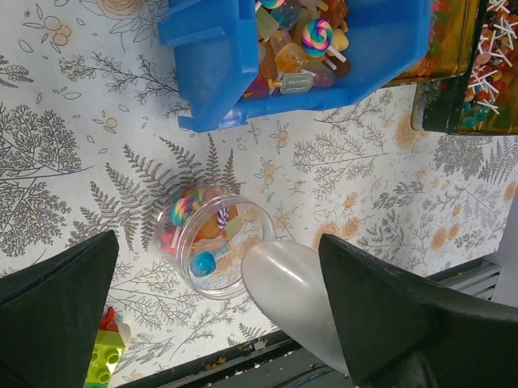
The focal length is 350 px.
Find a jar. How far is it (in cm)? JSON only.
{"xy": [212, 224], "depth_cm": 28.0}
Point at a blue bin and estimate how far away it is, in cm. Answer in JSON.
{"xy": [207, 28], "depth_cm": 18.1}
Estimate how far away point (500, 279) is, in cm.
70.5
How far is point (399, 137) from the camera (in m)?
0.428
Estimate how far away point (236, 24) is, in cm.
16.4
